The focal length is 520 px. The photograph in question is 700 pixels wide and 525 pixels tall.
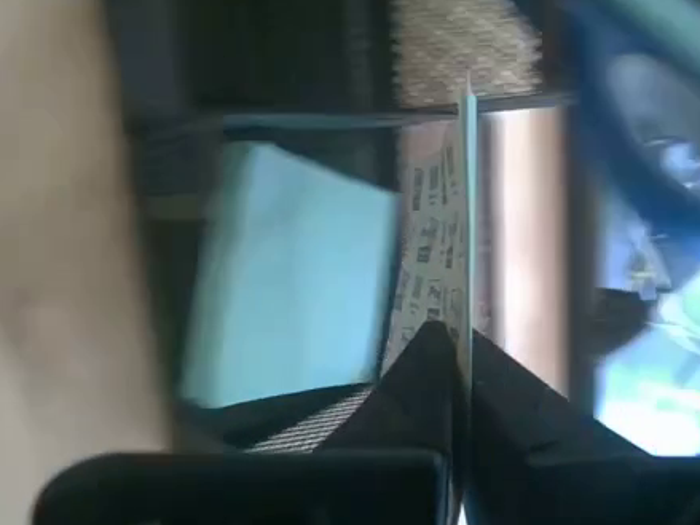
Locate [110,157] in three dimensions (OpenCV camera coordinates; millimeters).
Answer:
(-65, -29, 150)

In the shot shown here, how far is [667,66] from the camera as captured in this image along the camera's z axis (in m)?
0.105

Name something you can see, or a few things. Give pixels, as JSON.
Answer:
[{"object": "thin printed card", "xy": [440, 221]}]

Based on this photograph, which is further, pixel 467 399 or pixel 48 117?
pixel 48 117

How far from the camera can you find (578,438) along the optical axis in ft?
0.192

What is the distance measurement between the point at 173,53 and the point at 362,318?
4.49 inches

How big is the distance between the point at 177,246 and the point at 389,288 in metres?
0.092

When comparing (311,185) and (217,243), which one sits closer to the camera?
(217,243)

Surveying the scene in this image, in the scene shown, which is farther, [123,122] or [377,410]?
[123,122]

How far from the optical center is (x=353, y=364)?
0.208 metres

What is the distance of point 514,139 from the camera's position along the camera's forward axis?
0.917ft

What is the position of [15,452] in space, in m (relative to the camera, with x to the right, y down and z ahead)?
(-0.086, 0.049, 0.142)

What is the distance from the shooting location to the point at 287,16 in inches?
6.59

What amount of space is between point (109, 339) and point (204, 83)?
3.10 inches

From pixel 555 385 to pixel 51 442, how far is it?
30.7 cm

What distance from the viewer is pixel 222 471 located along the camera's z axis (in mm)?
36

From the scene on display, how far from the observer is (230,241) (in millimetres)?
166

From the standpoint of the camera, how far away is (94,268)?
15.0cm
